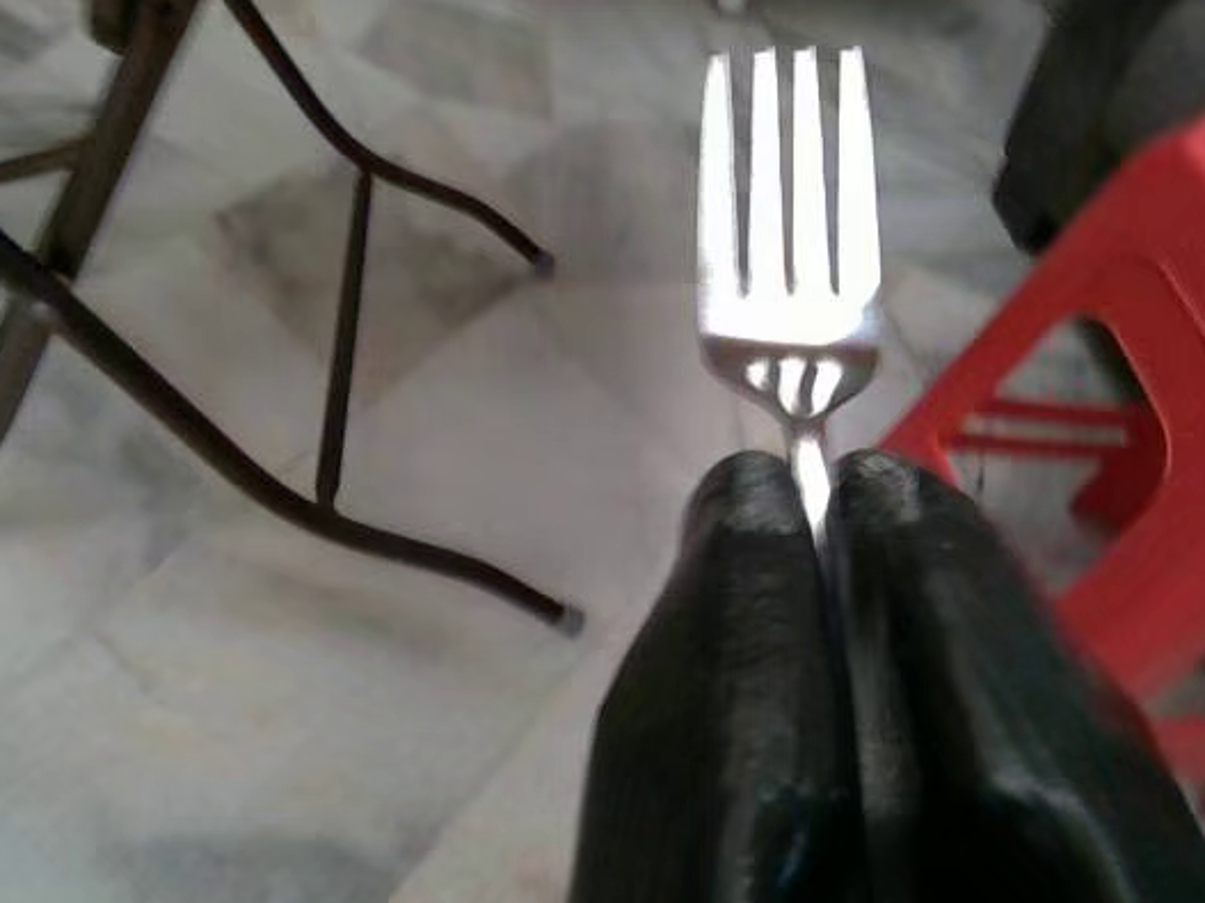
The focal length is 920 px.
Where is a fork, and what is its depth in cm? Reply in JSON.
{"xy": [803, 218], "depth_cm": 12.2}
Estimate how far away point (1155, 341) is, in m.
0.58
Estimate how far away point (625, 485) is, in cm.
87.0
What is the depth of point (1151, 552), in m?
0.54
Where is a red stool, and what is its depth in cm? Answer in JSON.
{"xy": [1185, 424], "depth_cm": 54.4}
